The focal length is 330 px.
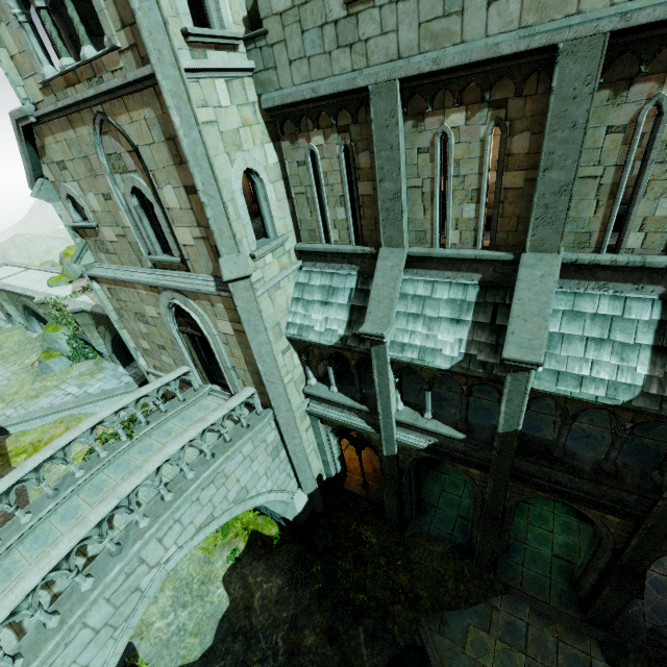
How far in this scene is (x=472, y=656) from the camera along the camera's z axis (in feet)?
32.9

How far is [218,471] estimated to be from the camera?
9258mm

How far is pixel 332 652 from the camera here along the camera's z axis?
1079cm

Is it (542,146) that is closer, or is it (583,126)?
(583,126)

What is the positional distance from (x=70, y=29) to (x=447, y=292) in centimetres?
1224

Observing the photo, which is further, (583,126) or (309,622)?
(309,622)

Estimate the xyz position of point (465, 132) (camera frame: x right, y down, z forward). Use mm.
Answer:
(2574, -3917, 6512)

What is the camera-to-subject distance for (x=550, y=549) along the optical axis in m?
11.8

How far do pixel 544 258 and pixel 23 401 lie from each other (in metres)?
30.1

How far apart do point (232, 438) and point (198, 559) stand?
7365 millimetres

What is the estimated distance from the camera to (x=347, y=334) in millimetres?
9336

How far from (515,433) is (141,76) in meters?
10.9

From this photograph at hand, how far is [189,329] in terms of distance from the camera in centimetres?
1078

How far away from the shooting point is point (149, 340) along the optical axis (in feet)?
41.9

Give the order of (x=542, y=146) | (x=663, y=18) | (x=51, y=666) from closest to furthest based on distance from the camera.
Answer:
(x=663, y=18)
(x=542, y=146)
(x=51, y=666)

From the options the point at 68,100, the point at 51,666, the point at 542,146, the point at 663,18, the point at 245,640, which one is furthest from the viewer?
the point at 245,640

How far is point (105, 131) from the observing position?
8.02m

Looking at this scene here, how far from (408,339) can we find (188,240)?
6.19 m

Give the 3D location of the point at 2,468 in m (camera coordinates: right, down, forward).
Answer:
(-18.79, 7.66, 18.94)

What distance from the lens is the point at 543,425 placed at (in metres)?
10.0

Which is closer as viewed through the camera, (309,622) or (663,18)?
(663,18)

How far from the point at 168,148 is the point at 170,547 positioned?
9368 mm

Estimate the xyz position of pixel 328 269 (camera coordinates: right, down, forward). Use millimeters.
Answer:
(-140, -1910, 9938)
